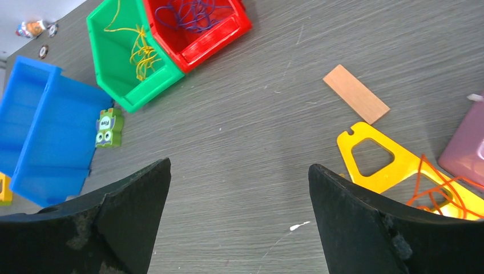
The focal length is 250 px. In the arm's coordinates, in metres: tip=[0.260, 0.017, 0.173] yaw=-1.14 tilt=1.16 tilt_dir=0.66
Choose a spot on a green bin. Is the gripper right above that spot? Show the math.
Green bin: at (132, 91)
Going straight down, the gripper lands at: (304, 179)
Offset right in the picture ≈ -0.252 m
Offset up in the picture ≈ 0.140 m
Picture right, in the arm's axes = (cos(yaw), sin(yaw)) = (cos(-1.14), sin(-1.14)) = (0.418, -0.909)
Picture up, in the arm's axes = (-sin(yaw), cos(yaw)) = (0.909, 0.418)
Move = offset right * picture right + offset up * picture up = -0.252 * (0.418, -0.909) + 0.140 * (0.909, 0.418) = (0.022, 0.288) m
Goal = tip + move = (0.260, 0.017) + (0.022, 0.288) = (0.282, 0.305) m
Distance to move = sqrt(0.022^2 + 0.288^2) = 0.289 m
Lined up (within 0.02 m)? 0.289 >= 0.02, so no
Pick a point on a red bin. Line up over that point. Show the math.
Red bin: at (190, 47)
Going straight down, the gripper lands at: (304, 179)
Offset right in the picture ≈ -0.137 m
Offset up in the picture ≈ 0.184 m
Picture right, in the arm's axes = (cos(yaw), sin(yaw)) = (cos(-1.14), sin(-1.14)) = (0.418, -0.909)
Picture up, in the arm's axes = (-sin(yaw), cos(yaw)) = (0.909, 0.418)
Move = offset right * picture right + offset up * picture up = -0.137 * (0.418, -0.909) + 0.184 * (0.909, 0.418) = (0.110, 0.201) m
Goal = tip + move = (0.260, 0.017) + (0.110, 0.201) = (0.370, 0.218) m
Distance to move = sqrt(0.110^2 + 0.201^2) = 0.229 m
Already lined up (within 0.02 m)? 0.229 >= 0.02, so no
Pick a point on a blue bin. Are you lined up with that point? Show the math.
Blue bin: at (51, 107)
Going straight down, the gripper lands at: (304, 179)
Offset right in the picture ≈ -0.370 m
Offset up in the picture ≈ 0.115 m
Picture right, in the arm's axes = (cos(yaw), sin(yaw)) = (cos(-1.14), sin(-1.14)) = (0.418, -0.909)
Picture up, in the arm's axes = (-sin(yaw), cos(yaw)) = (0.909, 0.418)
Move = offset right * picture right + offset up * picture up = -0.370 * (0.418, -0.909) + 0.115 * (0.909, 0.418) = (-0.050, 0.384) m
Goal = tip + move = (0.260, 0.017) + (-0.050, 0.384) = (0.210, 0.401) m
Distance to move = sqrt((-0.050)^2 + 0.384^2) = 0.387 m
Lined up (within 0.02 m)? 0.387 >= 0.02, so no
